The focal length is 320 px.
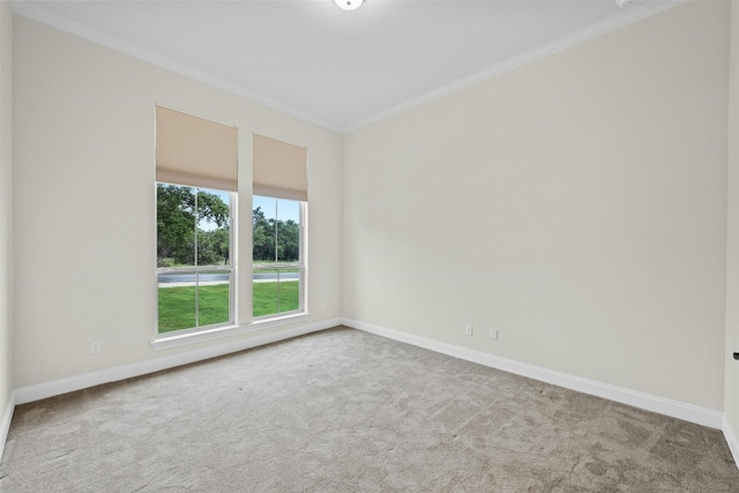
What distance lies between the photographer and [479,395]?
272 centimetres

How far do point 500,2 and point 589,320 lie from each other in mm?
2698

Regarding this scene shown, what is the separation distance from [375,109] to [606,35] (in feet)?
8.36

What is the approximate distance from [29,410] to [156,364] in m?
0.91

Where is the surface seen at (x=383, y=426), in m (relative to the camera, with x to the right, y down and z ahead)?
(0.10, 1.27, 2.24)

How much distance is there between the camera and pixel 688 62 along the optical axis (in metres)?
2.32

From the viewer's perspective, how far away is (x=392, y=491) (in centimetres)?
165

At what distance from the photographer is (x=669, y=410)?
7.82 feet

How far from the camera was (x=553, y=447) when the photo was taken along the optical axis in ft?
6.60

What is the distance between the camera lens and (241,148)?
3.87 metres

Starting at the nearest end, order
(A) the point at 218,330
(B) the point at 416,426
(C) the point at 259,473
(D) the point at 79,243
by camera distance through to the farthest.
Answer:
(C) the point at 259,473 < (B) the point at 416,426 < (D) the point at 79,243 < (A) the point at 218,330

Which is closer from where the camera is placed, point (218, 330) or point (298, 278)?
point (218, 330)

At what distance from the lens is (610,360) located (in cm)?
266

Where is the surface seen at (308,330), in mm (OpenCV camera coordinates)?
(-880, 1224, 4609)

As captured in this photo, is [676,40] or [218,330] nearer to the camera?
[676,40]

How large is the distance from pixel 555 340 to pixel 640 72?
7.65 feet

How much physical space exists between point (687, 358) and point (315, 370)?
3068mm

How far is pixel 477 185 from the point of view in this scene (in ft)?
11.5

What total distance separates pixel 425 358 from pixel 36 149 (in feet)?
13.3

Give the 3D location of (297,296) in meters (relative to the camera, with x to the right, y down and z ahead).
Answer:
(-1.07, 0.74, 4.71)

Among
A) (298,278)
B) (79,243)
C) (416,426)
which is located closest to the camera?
(416,426)

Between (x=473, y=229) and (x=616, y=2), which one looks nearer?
(x=616, y=2)

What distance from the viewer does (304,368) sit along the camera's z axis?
10.8ft
